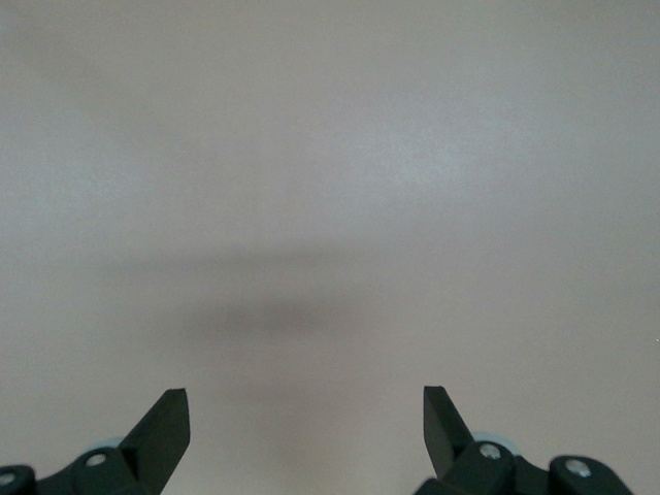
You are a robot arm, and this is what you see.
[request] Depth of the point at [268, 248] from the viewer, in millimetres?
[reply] 600 mm or so.
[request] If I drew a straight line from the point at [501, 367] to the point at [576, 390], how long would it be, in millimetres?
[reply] Looks like 119 mm.
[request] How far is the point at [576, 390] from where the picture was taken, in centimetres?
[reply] Close to 59.9 cm.
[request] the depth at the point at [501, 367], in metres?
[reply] About 0.601 m.
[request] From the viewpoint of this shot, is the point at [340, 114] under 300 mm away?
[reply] No.
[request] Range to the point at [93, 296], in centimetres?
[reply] Estimated at 62.6 cm.
